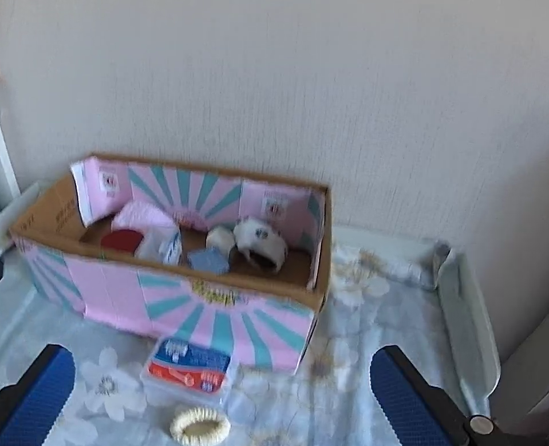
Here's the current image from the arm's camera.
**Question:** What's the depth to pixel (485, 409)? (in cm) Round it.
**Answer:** I'd estimate 25 cm.

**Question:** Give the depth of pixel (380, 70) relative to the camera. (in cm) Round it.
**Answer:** About 31 cm from the camera.

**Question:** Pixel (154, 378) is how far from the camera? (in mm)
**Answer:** Approximately 251 mm.

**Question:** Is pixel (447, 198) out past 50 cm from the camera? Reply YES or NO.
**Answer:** NO

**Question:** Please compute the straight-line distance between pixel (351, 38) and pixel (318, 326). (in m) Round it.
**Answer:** About 0.28 m apart.

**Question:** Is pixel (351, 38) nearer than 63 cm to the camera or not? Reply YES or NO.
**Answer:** YES

